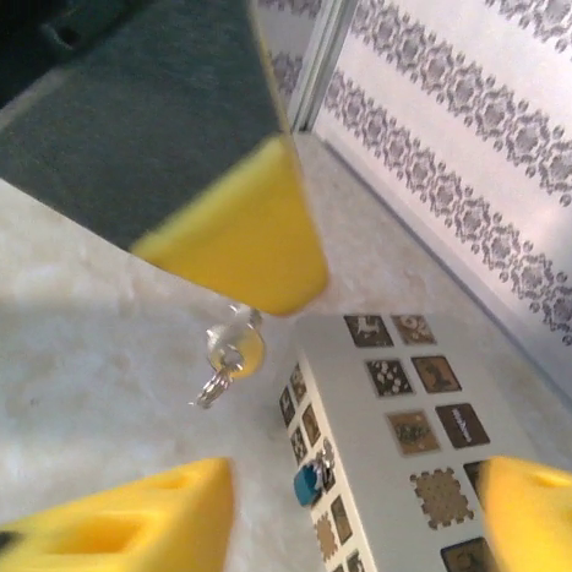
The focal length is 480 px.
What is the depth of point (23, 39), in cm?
8.9
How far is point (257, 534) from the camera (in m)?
0.35
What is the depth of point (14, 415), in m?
0.35
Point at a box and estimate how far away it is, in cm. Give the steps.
Location: (391, 397)
Opposite edges: (293, 451), (534, 451)
Span in pixels = 534 - 293 = 241 px
Actual span: about 20.1 cm
Distance from the camera = focal length * actual span / span in pixels = 480 * 20.1 / 241 = 40.0 cm
